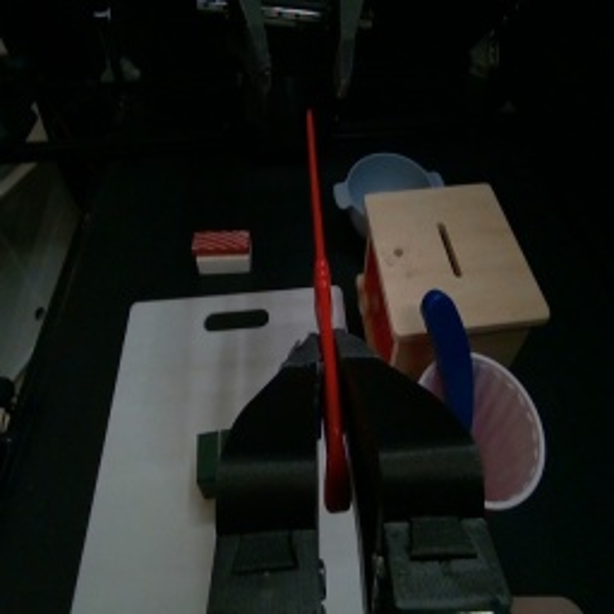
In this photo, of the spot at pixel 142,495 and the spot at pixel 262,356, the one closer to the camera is the spot at pixel 142,495.
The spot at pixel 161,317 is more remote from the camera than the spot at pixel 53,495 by 0.11 m.
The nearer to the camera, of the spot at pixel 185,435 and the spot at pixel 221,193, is the spot at pixel 185,435.
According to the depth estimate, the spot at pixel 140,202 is 0.58 m from the camera.
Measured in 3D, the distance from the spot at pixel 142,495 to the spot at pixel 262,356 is 0.17 m.
